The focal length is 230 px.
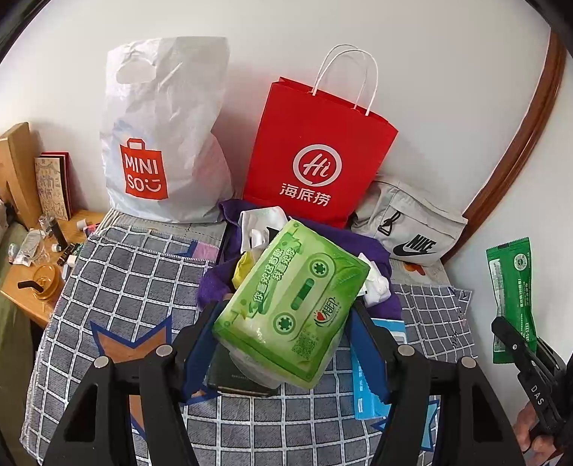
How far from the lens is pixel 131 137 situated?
9.72 inches

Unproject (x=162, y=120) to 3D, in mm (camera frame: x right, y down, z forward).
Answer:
(-157, -146, 238)

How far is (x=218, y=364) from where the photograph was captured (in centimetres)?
21.4

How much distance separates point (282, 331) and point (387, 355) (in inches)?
1.88

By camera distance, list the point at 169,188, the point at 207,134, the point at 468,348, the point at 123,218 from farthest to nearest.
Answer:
the point at 468,348
the point at 123,218
the point at 169,188
the point at 207,134

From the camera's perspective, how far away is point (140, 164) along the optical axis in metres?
0.275

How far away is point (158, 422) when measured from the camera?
0.038m

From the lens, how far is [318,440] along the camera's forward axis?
0.217 metres

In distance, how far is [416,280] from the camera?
51.5 cm

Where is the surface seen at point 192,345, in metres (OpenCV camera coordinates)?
(-0.036, 0.042, 0.075)

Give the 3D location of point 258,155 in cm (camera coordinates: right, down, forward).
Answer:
(-4.7, -13.4, 38.1)

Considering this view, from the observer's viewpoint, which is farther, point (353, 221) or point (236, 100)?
point (353, 221)

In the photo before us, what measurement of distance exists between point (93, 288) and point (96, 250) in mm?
73

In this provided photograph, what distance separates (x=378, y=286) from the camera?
0.390 metres

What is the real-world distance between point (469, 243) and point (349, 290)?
0.801 meters

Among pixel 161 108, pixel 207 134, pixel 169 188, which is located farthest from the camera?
pixel 169 188

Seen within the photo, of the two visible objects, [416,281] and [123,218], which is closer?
[123,218]

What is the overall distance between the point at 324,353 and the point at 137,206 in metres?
0.396

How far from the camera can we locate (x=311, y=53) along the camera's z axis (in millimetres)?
342

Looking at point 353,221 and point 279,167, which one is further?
point 353,221

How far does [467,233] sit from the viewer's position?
62.9 cm

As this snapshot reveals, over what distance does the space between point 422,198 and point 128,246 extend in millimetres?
603

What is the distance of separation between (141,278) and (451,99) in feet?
2.458
